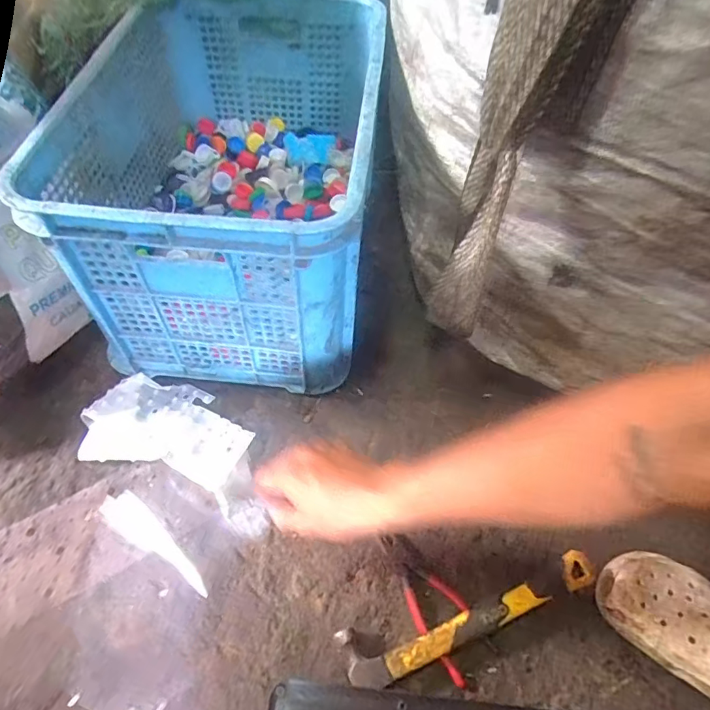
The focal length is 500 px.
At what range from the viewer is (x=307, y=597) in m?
0.562

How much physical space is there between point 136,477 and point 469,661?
0.435m

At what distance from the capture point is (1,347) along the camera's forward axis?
1.916ft

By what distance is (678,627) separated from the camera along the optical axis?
1.694 ft

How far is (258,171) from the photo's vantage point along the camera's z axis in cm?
81.7

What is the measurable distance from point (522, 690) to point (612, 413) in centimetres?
37.7

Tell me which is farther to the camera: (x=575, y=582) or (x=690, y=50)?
(x=575, y=582)

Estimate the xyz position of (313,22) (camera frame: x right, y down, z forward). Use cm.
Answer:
(-6.0, -47.6, 71.7)

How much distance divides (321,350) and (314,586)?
0.905 feet

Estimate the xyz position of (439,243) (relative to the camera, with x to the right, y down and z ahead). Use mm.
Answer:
(113, -150, 678)

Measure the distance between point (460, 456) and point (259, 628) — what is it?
327 mm

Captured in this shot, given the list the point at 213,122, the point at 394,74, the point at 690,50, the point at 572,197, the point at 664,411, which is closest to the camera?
the point at 664,411

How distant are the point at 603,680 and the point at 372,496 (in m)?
0.338

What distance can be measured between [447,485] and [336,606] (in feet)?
0.890

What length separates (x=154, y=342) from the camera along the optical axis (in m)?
0.638

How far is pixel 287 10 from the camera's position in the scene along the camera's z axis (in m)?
0.709

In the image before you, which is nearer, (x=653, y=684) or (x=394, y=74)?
(x=653, y=684)

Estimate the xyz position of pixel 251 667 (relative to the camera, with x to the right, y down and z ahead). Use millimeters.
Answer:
(-107, 324, 517)

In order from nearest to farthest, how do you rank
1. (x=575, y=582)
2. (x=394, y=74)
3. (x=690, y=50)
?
1. (x=690, y=50)
2. (x=575, y=582)
3. (x=394, y=74)

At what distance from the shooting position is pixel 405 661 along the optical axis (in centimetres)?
51.0

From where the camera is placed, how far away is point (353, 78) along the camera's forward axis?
0.788m

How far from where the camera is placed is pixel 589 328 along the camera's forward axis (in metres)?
0.564

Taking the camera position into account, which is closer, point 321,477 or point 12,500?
point 321,477
